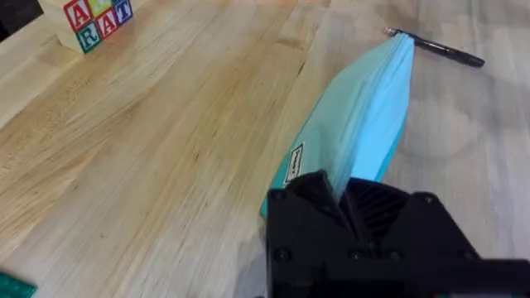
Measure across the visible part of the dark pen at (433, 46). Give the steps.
Actual span ≈ 14.0 cm
Edges: (384, 29), (483, 64)
Apparent span = √((483 - 384)² + (64 - 29)²) = 105 px
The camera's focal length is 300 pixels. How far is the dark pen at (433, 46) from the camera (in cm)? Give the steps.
Depth = focal length × actual span / apparent span = 300 × 14.0 / 105 = 40.0 cm
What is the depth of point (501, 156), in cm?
33.1
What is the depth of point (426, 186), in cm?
29.8
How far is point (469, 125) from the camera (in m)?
0.352
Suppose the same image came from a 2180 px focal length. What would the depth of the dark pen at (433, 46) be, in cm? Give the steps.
Depth = focal length × actual span / apparent span = 2180 × 14.0 / 105 = 290.7 cm
